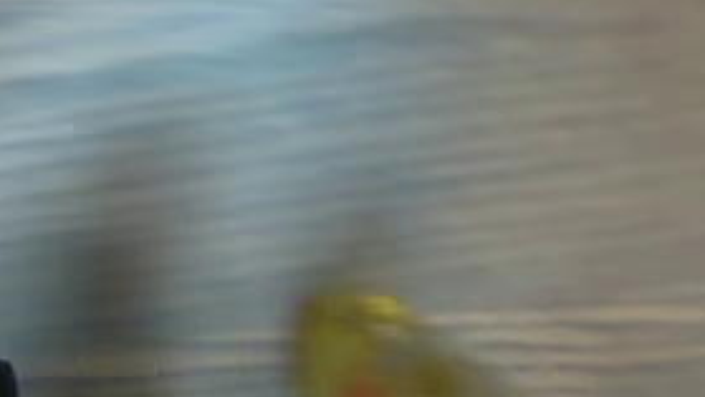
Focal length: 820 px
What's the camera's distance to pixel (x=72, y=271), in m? 0.301 metres
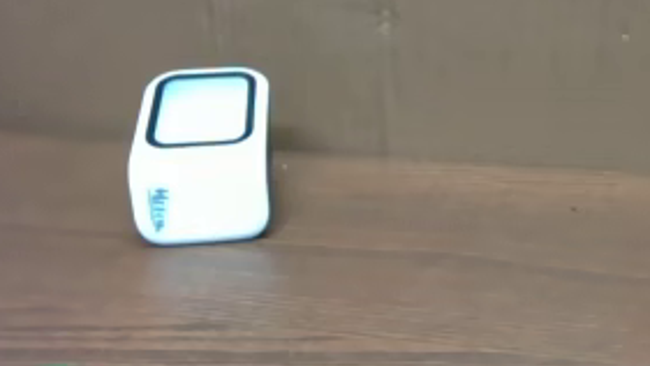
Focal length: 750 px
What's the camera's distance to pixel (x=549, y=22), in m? 0.568 metres
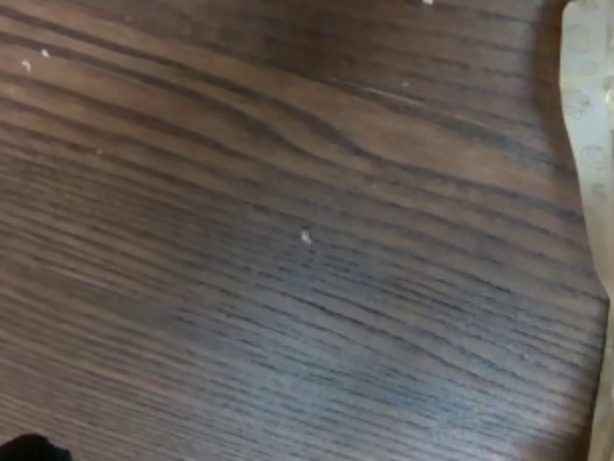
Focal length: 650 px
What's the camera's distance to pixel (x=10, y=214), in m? 0.183 metres
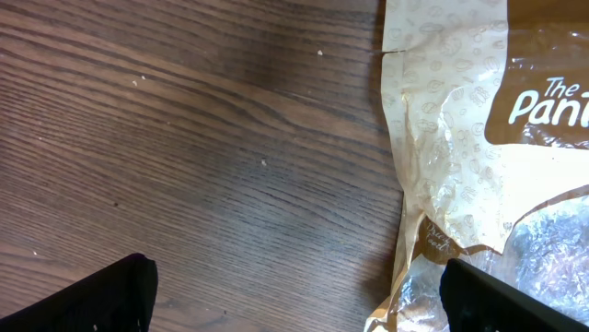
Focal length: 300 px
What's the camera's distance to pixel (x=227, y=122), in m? 0.158 metres
